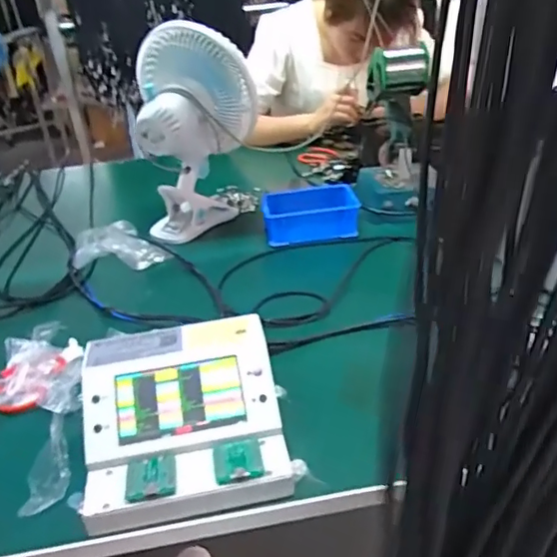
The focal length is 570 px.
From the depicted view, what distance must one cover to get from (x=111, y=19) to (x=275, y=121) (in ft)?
2.264

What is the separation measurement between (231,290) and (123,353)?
0.255 metres

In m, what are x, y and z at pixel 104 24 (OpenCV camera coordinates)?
(-0.476, -0.694, 1.550)

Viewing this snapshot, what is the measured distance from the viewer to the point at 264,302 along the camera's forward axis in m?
0.729

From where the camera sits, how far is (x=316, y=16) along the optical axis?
3.955 ft

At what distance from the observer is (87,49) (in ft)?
5.292

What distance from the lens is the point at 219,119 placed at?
882mm

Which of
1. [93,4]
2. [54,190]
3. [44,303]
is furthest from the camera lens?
[93,4]

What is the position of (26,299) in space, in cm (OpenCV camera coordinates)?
(-34.0, 2.9, 76.5)

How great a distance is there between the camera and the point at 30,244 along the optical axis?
932 mm

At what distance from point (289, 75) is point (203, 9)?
0.541m

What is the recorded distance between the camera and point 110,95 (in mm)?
1714

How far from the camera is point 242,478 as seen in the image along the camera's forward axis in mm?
459

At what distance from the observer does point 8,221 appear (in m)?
1.006

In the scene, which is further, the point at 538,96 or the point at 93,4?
the point at 93,4

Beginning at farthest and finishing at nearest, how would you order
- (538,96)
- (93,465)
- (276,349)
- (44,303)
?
(44,303), (538,96), (276,349), (93,465)

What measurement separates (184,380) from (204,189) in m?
0.713

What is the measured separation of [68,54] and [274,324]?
137.4 centimetres

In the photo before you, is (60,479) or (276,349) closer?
(60,479)

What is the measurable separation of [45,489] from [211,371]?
175 mm

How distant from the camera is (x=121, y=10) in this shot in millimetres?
1539

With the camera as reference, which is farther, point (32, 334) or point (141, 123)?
point (141, 123)

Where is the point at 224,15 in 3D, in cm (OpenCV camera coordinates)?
(-15.7, -75.9, 163.7)
